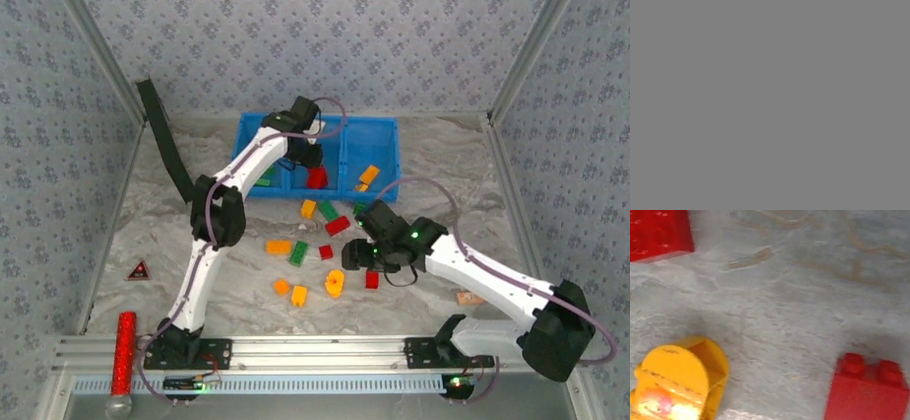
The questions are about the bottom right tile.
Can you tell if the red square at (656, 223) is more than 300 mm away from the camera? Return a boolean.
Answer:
False
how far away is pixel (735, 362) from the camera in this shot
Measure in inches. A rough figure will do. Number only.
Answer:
8
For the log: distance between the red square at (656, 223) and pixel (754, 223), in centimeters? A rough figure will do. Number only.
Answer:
5
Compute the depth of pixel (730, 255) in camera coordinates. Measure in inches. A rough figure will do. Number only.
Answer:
8
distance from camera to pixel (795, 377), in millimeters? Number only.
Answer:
196
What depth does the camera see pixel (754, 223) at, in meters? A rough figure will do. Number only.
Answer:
0.19
